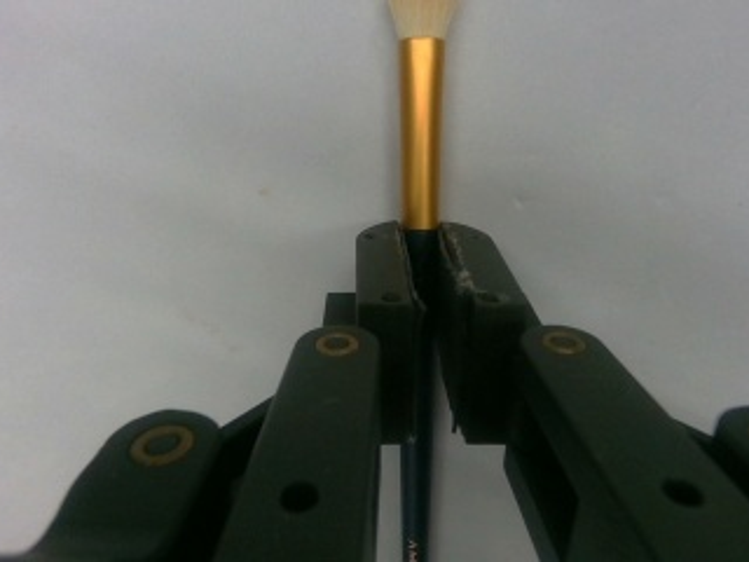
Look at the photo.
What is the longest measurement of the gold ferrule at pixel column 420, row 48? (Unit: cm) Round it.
3 centimeters

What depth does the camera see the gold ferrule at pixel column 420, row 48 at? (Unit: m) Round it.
0.09 meters

